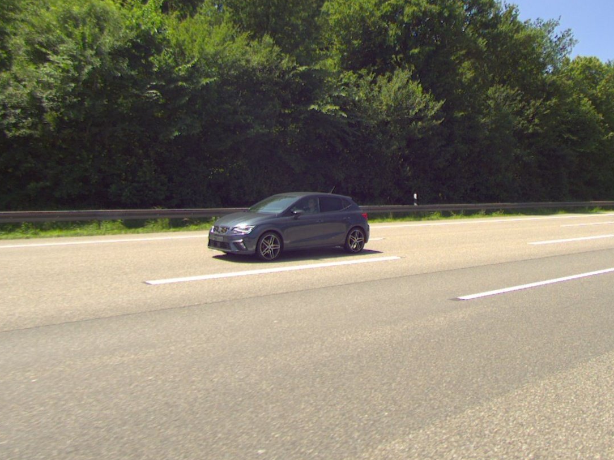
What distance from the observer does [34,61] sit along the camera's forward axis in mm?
25315

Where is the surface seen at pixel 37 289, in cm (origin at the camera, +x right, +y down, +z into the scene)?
(-395, 84, 842)

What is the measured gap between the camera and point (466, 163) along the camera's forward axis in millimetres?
40867

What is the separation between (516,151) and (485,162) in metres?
5.32

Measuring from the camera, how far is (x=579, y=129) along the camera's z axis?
5070cm

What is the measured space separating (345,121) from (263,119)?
15.2ft

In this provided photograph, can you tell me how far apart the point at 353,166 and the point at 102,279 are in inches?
975

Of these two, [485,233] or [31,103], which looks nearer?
[485,233]

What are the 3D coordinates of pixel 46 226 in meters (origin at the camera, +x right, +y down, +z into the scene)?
(-9.54, -0.13, 20.86)

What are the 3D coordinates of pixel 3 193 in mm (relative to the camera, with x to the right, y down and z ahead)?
(-11802, -1377, 22130)

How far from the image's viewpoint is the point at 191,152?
2676 cm

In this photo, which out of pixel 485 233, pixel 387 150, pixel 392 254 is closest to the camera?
pixel 392 254

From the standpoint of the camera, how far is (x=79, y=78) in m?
21.5

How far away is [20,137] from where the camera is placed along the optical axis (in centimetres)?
2261

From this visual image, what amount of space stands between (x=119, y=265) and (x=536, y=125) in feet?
134

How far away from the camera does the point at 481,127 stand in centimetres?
4005

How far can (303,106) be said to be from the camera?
28054 mm

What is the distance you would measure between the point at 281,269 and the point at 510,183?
3650 cm

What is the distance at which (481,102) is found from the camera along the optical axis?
41991 mm

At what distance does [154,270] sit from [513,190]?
3838cm

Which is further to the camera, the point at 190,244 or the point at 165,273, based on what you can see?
the point at 190,244

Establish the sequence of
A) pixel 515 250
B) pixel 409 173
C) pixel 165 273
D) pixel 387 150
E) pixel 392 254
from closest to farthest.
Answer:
pixel 165 273 → pixel 392 254 → pixel 515 250 → pixel 387 150 → pixel 409 173

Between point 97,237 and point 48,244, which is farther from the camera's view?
point 97,237
